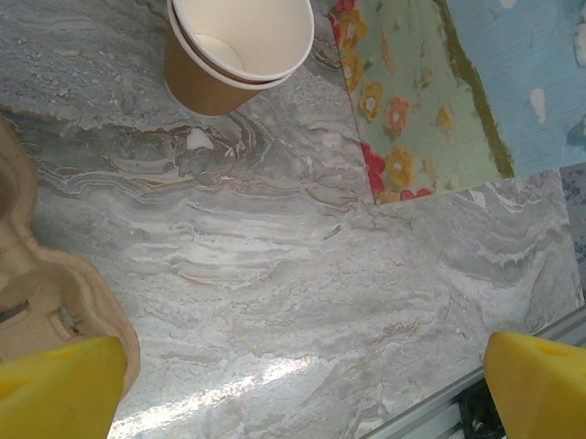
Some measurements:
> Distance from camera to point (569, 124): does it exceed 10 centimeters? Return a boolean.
true
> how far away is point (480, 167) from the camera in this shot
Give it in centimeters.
26.6 centimeters
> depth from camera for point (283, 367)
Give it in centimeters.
30.7 centimeters
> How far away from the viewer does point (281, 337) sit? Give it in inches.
12.2 inches
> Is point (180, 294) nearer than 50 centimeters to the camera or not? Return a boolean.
true
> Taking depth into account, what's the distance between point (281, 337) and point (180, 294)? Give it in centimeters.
9.5 centimeters
